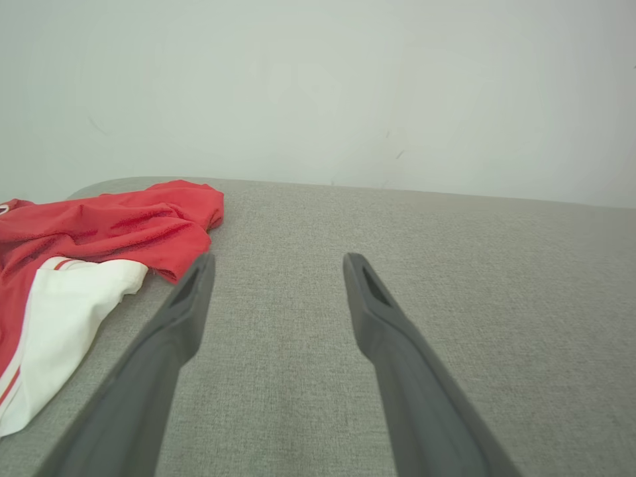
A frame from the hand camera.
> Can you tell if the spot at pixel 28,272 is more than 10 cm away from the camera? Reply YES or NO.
YES
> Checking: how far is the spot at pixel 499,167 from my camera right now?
~66.3 cm
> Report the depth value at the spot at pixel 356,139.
~60.4 cm
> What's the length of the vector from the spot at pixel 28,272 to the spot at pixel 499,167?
~73.7 cm
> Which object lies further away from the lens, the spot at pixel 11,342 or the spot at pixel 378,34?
The spot at pixel 378,34
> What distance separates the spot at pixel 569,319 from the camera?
~27.4 cm
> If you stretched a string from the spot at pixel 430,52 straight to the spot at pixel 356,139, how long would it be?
~17.8 cm
